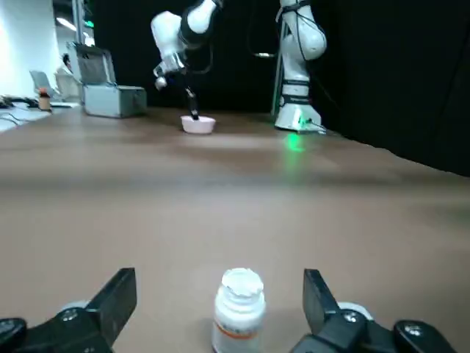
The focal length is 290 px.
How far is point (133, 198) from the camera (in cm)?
43.3
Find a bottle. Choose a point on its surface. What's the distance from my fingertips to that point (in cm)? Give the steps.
Where the fingertips would meet: pixel (221, 273), depth ~ 15.6 cm
Bottle: pixel (238, 317), depth ~ 18.1 cm
Ahead = object depth - fingertip depth = 18.1 - 15.6 = 2.5 cm
Right of the fingertips ~ 1.0 cm
Down from the fingertips ~ 3.6 cm
Total distance = sqrt(ahead**2 + right**2 + down**2) = sqrt(2.5**2 + 1.0**2 + 3.6**2) = 4.5 cm
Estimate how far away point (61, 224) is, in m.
0.34
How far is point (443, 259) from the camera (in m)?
0.34
